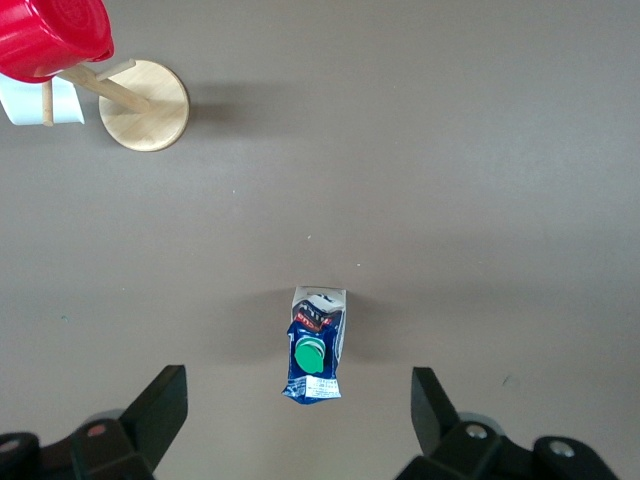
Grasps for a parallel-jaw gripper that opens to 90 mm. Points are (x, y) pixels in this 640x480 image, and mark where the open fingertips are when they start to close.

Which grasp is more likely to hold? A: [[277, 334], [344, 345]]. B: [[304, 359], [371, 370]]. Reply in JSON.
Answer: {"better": "A", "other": "finger_hits_object"}

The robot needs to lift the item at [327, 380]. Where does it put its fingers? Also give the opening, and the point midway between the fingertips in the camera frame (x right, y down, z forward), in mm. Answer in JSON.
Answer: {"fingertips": [[280, 352], [347, 365]], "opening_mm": 74, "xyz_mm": [-10, 125, 421]}

